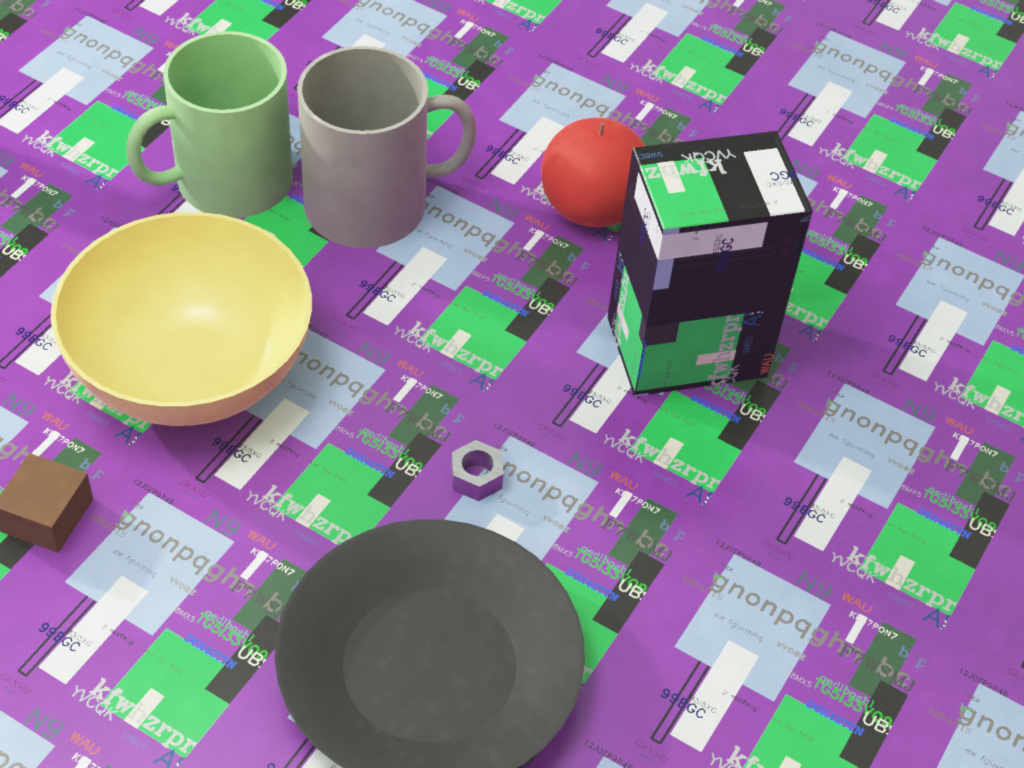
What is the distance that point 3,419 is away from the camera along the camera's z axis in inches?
44.71

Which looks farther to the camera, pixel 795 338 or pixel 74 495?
pixel 795 338

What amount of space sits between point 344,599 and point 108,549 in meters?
0.154

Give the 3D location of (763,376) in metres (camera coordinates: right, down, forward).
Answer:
(0.173, -0.005, 1.190)

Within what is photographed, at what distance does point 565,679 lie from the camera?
1016 mm

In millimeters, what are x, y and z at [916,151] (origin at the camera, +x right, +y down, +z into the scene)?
(314, -180, 1343)

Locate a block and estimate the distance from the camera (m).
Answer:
(44, 502), 1.063 m

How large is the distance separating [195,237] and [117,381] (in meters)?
0.114

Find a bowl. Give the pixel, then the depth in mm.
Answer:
(182, 317), 1191 mm

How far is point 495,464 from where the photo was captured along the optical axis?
3.654 ft

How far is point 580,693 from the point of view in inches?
40.67

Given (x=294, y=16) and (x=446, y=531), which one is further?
(x=294, y=16)

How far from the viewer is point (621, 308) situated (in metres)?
1.175

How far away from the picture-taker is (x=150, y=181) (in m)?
1.235

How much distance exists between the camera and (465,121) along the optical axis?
1225 mm

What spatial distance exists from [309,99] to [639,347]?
0.971 feet

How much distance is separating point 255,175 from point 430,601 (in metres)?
0.355

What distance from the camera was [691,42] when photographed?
4.624 feet

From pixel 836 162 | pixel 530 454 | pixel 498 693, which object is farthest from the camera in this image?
pixel 836 162
